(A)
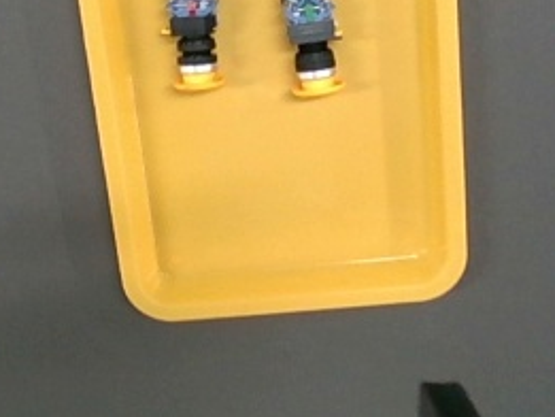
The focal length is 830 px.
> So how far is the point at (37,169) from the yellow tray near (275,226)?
approximately 0.194 meters
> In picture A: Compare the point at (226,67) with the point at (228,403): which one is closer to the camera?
the point at (226,67)
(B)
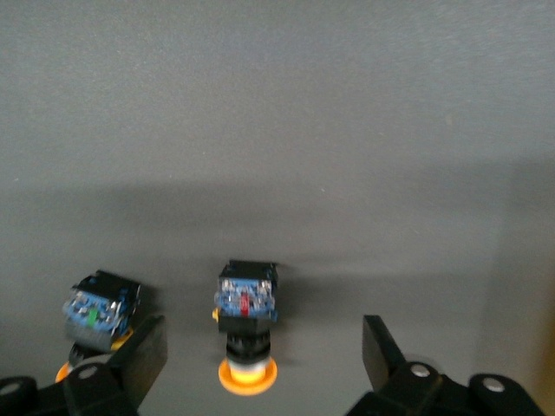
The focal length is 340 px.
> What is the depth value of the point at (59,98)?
approximately 0.206 meters
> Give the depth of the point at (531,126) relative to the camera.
approximately 0.188 meters
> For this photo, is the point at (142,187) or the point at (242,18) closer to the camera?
the point at (242,18)
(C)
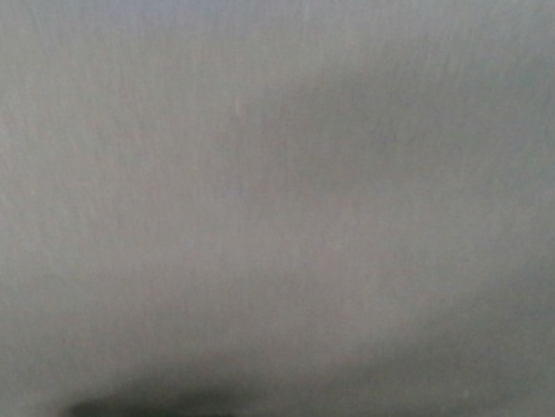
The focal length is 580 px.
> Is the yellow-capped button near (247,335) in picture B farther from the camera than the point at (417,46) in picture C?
yep
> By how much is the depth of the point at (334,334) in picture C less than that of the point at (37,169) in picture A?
0.490 meters
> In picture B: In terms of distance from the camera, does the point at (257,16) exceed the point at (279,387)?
nope
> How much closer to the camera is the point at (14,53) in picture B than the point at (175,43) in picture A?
0.405 meters
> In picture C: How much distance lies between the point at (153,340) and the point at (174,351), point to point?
approximately 0.006 meters
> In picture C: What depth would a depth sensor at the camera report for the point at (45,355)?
approximately 0.145 meters
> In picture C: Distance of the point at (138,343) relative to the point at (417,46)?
approximately 0.101 meters
